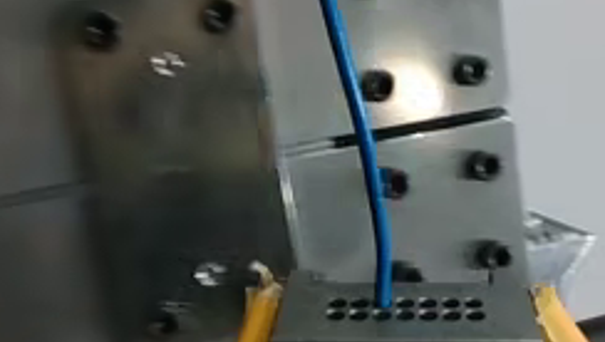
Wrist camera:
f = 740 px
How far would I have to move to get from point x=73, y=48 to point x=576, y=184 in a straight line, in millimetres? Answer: 179
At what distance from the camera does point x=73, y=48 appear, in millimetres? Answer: 205
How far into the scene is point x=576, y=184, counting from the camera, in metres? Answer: 0.273
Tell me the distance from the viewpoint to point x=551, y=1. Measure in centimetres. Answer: 25.6
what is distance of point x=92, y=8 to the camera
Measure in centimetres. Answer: 20.4
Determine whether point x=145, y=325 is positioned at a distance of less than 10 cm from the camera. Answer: no
